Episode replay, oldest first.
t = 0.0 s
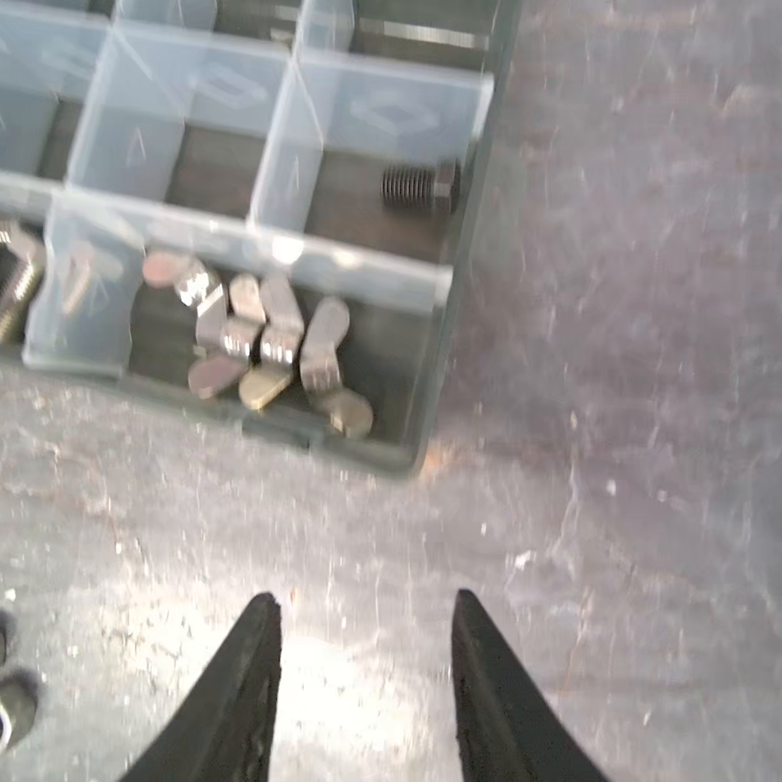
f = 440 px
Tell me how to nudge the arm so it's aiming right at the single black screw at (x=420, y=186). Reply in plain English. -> Centering the claw on the single black screw at (x=420, y=186) means moving it 2.8 centimetres to the right and 6.9 centimetres up.
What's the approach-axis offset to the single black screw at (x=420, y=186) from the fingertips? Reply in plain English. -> Looking down the gripper's axis, the fingertips are behind the single black screw at (x=420, y=186) by 15.4 centimetres.
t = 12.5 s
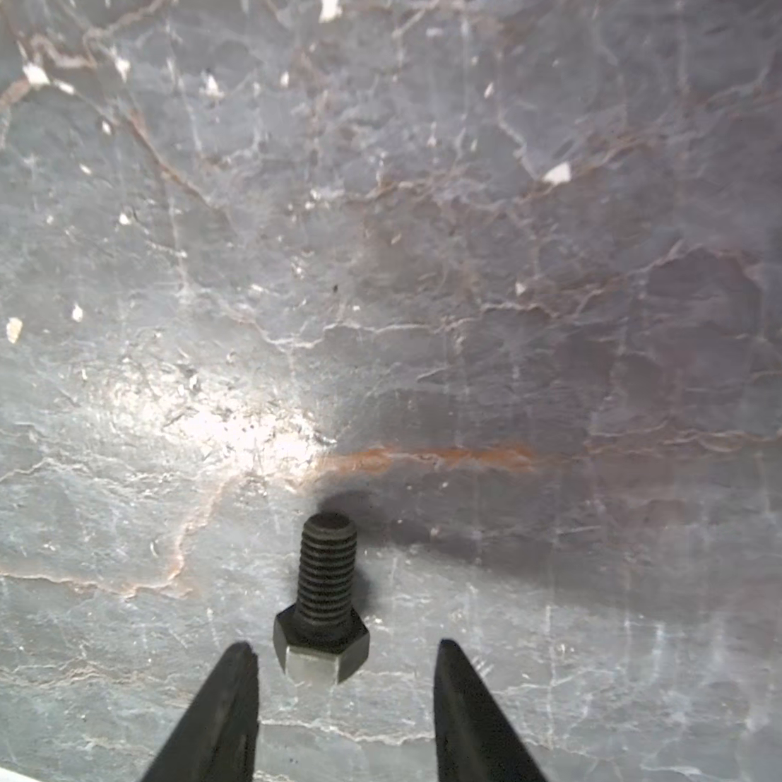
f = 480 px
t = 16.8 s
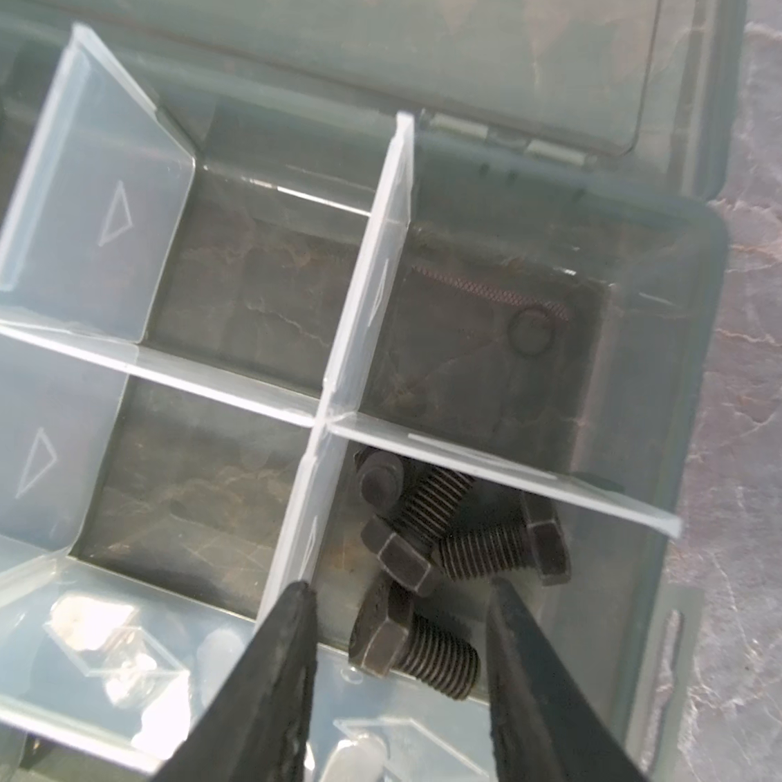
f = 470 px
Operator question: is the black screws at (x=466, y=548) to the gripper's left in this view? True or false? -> false
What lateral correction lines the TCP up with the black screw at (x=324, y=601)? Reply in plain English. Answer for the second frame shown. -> The lateral offset of the black screw at (x=324, y=601) from the gripper fingertips is 0.4 centimetres to the left.
